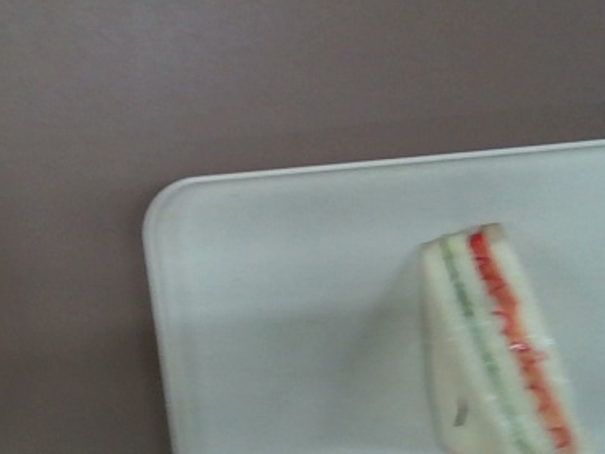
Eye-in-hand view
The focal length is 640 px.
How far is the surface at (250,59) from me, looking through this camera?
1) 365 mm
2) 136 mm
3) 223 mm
1
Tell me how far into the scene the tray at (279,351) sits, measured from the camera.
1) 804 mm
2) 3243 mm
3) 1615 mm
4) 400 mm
4
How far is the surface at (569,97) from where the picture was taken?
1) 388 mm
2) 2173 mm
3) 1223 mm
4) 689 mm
1
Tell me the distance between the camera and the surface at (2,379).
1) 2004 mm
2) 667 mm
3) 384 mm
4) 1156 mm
3
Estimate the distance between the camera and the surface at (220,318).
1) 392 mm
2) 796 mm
1
